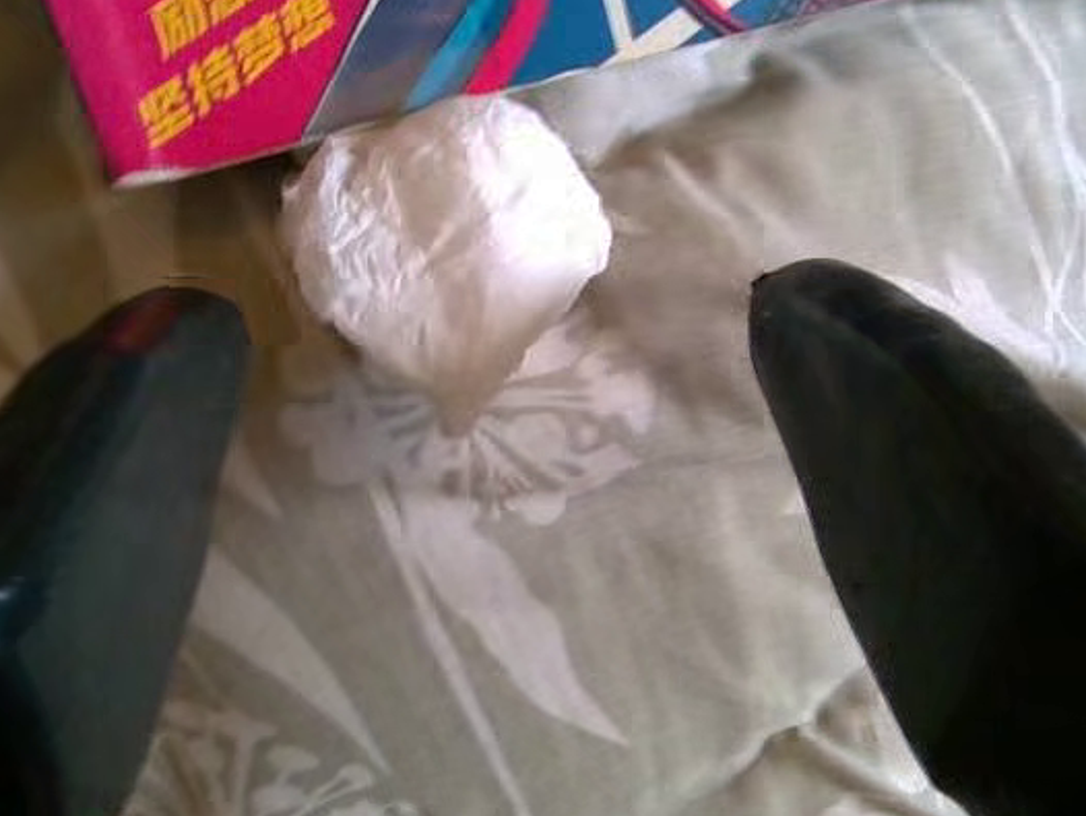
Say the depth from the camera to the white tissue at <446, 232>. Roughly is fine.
0.10 meters

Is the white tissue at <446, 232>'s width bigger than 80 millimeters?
no

